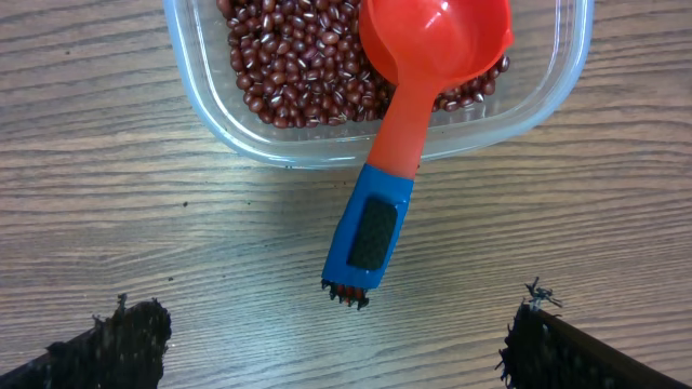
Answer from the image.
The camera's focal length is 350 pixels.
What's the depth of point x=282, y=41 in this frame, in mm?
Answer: Depth: 164 mm.
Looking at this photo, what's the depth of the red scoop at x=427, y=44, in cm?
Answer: The camera is 14.0 cm from the red scoop at x=427, y=44.
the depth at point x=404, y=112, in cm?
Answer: I'd estimate 13.6 cm.
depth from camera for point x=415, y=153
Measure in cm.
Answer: Somewhere near 13.7 cm.
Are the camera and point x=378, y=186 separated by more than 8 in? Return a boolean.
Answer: false
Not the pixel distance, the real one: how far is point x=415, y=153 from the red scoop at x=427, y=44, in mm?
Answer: About 45 mm.
